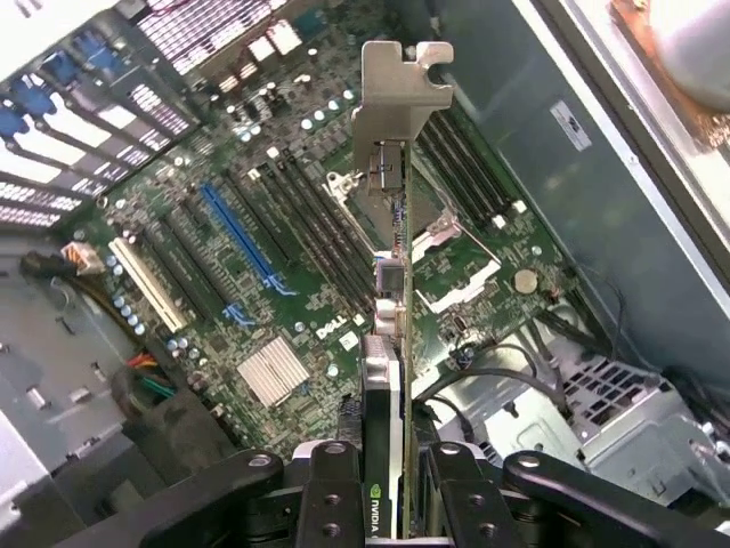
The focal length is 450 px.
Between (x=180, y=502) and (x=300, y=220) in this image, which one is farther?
(x=300, y=220)

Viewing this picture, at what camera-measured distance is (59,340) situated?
0.963 ft

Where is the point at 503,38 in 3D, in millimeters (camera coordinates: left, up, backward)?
(-81, 141, -260)

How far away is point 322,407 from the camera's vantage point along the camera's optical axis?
37.3cm

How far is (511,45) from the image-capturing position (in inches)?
10.12

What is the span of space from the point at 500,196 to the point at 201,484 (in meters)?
0.335

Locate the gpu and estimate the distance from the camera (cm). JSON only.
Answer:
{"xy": [383, 365], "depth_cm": 14.1}

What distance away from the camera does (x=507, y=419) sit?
29.6 centimetres

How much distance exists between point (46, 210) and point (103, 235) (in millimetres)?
45

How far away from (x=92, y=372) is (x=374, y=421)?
252mm

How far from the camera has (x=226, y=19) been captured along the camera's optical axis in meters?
0.302

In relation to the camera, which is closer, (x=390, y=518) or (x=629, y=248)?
(x=390, y=518)

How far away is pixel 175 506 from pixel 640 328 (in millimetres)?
357

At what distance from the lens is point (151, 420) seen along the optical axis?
280mm

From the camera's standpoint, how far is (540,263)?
376 mm

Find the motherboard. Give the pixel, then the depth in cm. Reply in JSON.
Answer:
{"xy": [227, 285], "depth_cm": 36.8}

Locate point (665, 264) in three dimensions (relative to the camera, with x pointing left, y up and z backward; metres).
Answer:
(-0.172, 0.009, -0.253)

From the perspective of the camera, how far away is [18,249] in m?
0.314

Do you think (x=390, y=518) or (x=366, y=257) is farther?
(x=366, y=257)
